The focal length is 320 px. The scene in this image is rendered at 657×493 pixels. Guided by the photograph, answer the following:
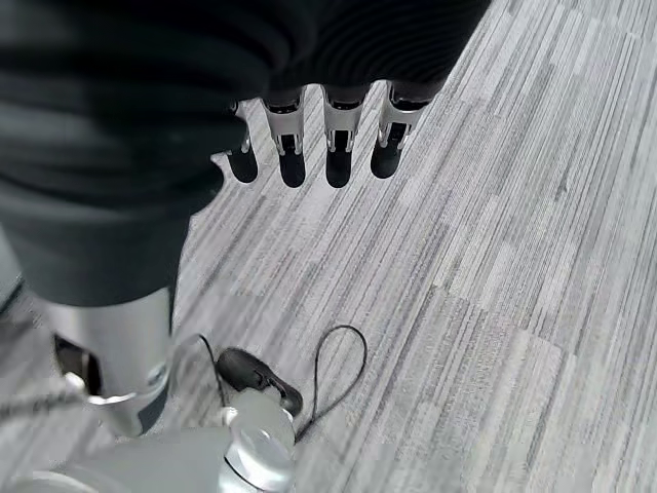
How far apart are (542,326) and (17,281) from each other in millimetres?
1004

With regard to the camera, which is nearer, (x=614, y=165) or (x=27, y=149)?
(x=27, y=149)

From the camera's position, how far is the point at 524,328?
59.8cm

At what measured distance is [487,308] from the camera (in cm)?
61.2

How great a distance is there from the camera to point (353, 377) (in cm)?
59.9

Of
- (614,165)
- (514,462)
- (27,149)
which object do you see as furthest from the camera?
(614,165)

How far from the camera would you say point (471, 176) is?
2.265 feet

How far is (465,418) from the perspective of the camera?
1.867 feet

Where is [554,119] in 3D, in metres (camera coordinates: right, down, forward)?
(0.525, -0.309, 0.709)

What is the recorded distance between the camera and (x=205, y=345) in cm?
62.9

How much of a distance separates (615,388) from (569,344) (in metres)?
0.094

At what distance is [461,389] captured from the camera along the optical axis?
1.904 feet

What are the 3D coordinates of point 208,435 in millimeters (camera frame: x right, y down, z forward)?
(-90, 151, 283)

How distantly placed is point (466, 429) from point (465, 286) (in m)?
0.253

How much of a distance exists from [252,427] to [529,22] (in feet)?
3.528

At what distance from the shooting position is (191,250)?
0.693 meters

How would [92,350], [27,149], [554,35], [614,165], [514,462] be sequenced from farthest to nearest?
[554,35] → [614,165] → [514,462] → [92,350] → [27,149]

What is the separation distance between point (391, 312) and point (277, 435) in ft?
1.115

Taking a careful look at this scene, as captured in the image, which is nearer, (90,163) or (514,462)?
(90,163)

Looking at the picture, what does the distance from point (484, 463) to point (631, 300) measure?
1.294ft

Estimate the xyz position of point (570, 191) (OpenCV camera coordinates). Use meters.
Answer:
(0.517, -0.142, 0.657)

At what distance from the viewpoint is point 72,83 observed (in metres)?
0.043

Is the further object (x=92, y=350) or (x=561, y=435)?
(x=561, y=435)
